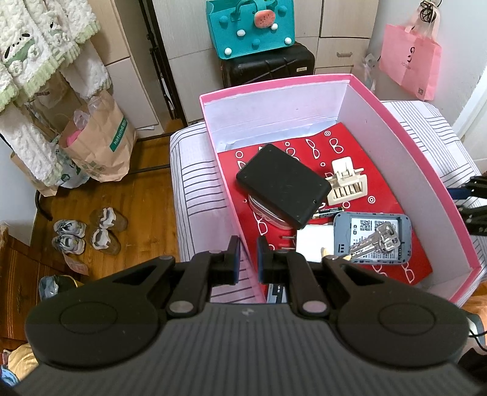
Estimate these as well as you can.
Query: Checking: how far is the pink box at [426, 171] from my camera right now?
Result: Roughly 7.2 inches.
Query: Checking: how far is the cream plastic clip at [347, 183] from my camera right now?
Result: Roughly 9.2 inches.
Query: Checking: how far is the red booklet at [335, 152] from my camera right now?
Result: Roughly 11.7 inches.
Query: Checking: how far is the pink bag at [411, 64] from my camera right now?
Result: Roughly 25.9 inches.
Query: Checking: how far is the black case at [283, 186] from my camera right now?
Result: Roughly 9.1 inches.
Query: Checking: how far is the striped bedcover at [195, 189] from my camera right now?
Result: Roughly 11.5 inches.
